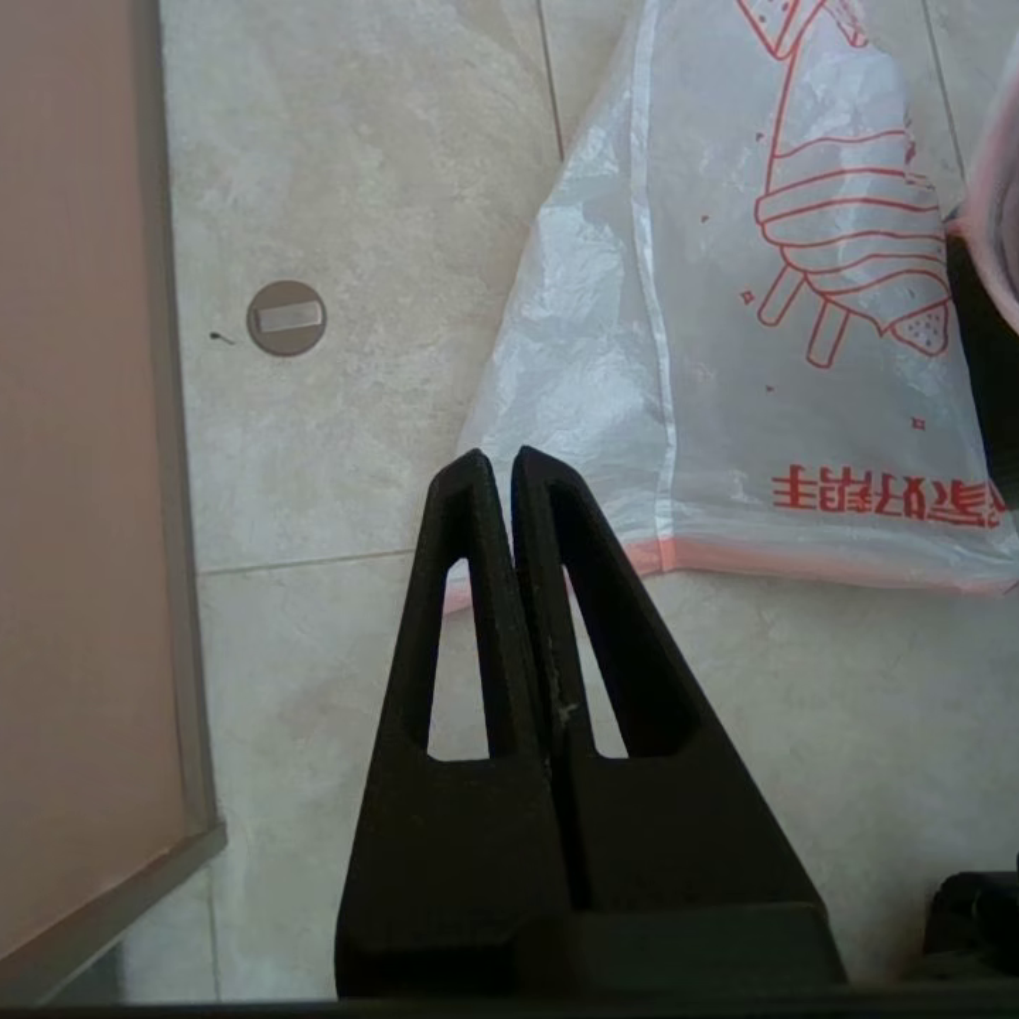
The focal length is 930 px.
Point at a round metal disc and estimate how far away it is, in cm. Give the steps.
Position in the image: (286, 316)
Edge pixels: (259, 291), (313, 345)
Size in pixels = √((313 − 259)² + (345 − 291)²) = 76 px
Actual size ≈ 5.9 cm
Depth = focal length × actual size ÷ size in pixels = 930 × 5.9 ÷ 76 = 72.2 cm
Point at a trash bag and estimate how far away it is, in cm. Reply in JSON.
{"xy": [726, 358], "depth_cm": 57.4}
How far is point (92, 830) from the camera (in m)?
0.454
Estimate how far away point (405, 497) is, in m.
0.666
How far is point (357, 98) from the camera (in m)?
0.739
